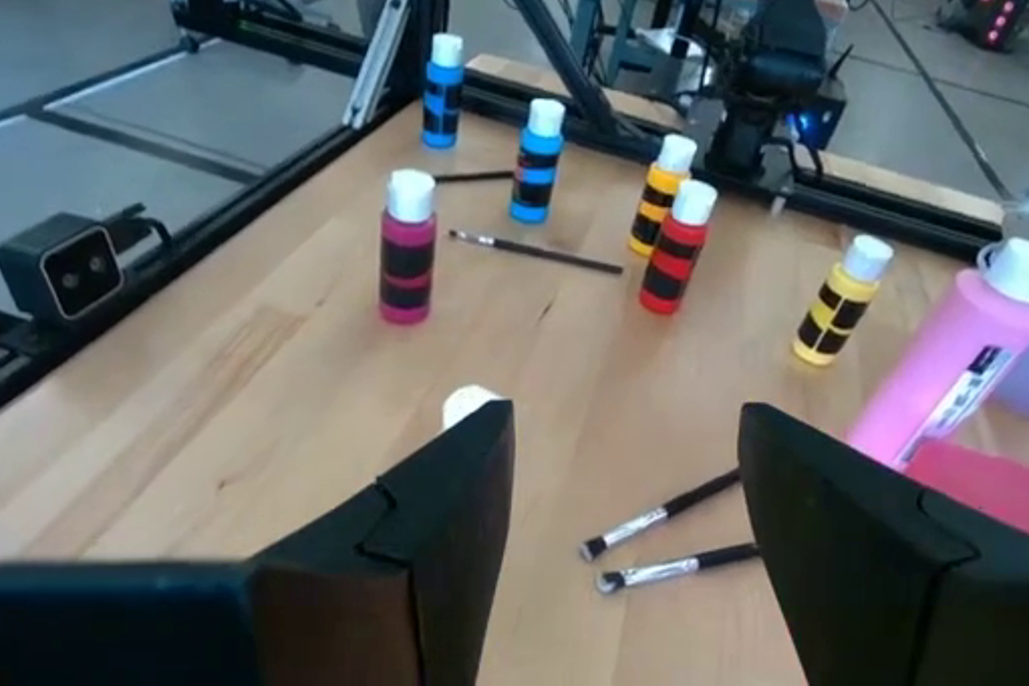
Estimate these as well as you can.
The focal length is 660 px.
If the gripper were lined up over the pink black-banded bottle near 407,244 but meant to reach the yellow bottle near 850,284, which way should it shift in the image, left or right? right
Would turning the camera to the right make the yellow bottle near 850,284 drift toward the edge of the frame? no
